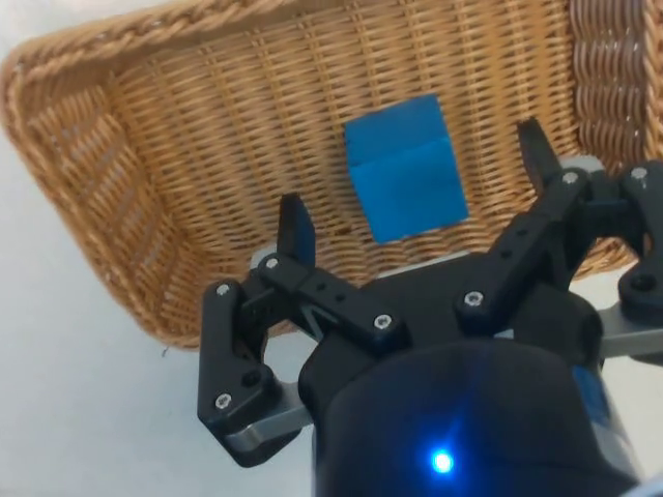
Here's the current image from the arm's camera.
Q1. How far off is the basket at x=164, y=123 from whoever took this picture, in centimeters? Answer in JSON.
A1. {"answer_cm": 33.9}

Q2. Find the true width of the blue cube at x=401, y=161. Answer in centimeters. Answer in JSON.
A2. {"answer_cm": 4.9}

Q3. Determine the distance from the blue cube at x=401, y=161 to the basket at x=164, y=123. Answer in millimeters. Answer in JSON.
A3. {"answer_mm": 132}

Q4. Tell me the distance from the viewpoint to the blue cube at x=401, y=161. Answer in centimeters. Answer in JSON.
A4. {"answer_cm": 29.8}

